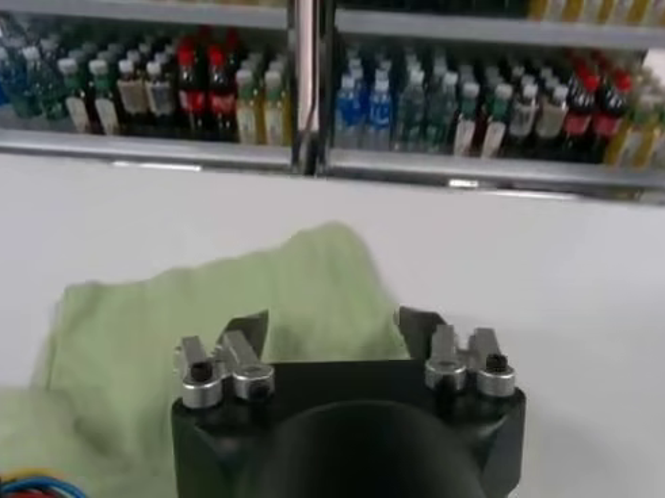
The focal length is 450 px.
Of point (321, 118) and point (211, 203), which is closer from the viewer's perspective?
point (211, 203)

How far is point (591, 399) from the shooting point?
20.4 cm

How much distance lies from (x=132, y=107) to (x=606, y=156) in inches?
48.18

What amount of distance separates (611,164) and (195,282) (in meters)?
1.22

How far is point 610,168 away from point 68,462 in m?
1.29

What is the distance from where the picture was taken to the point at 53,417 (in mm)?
192

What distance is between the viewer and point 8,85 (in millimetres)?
1145

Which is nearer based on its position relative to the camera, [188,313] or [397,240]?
[188,313]

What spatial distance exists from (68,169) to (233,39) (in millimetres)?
971

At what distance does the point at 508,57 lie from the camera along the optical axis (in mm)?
1201

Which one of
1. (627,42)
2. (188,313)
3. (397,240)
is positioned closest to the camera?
(188,313)

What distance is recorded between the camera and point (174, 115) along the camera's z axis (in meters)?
1.17

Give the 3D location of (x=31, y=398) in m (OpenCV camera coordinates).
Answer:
(-0.130, 0.065, 0.198)

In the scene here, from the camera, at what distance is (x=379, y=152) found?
116.3 centimetres

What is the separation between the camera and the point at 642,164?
3.710ft

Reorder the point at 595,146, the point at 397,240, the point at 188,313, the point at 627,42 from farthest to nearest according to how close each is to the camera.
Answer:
the point at 595,146 → the point at 627,42 → the point at 397,240 → the point at 188,313

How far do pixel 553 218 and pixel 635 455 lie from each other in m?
0.17

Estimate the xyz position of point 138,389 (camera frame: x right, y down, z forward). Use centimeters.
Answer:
(-8.6, 6.3, 20.2)

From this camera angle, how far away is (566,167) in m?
1.13

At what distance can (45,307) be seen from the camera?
0.24 m

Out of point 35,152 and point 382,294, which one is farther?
point 35,152

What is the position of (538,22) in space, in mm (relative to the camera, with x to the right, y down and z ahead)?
(447, -492, 955)

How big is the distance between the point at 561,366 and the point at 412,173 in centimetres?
95.2
